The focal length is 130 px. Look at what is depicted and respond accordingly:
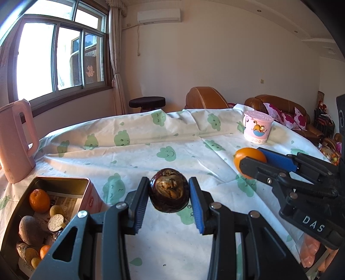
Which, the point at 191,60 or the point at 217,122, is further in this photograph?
the point at 191,60

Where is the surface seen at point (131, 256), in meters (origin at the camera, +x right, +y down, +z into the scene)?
(-0.043, 0.128, 0.112)

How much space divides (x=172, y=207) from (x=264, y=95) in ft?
9.679

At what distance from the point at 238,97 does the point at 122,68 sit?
231.6 centimetres

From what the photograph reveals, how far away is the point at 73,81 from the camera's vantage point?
1.196 meters

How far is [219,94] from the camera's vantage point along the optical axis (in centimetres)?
129.6

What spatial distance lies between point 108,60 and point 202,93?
67.23 inches

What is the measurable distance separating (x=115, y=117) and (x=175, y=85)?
2189 mm

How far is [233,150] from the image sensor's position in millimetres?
316

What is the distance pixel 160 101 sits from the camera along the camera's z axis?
195.0 cm

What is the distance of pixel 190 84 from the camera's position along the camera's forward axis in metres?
2.235

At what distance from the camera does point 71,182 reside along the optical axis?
0.166 meters

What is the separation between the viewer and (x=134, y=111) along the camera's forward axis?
236.2cm

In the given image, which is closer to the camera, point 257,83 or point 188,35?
point 188,35

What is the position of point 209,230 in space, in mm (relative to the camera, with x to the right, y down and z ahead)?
(24, 49, 64)

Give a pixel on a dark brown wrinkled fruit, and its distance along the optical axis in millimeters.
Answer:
(168,190), 101 millimeters

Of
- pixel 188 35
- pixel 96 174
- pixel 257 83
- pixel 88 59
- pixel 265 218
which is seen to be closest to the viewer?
pixel 265 218

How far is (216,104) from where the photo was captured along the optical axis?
1210mm

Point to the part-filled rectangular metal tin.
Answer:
(85, 183)
